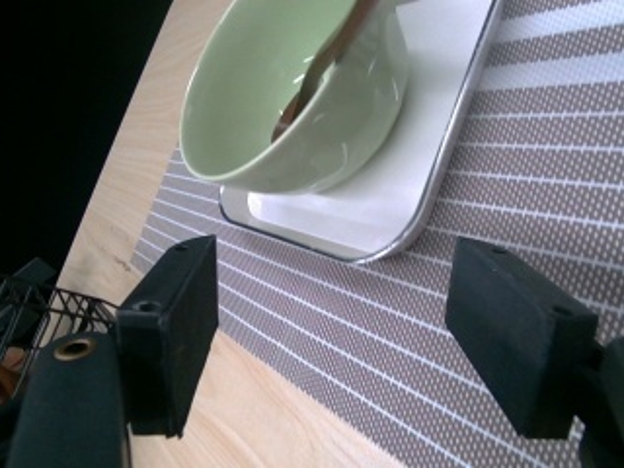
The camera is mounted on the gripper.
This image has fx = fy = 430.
> Point (379,223) is how far from the camera? [mm]
196 millimetres
> Are the camera and point (143,233) separated by more than 500 millimetres?
No
> Checking: how far is point (250,371) from my camera right now? [mm]
229 millimetres
> If I'm looking through this camera, how far away is point (127,283)? [mm]
375 millimetres
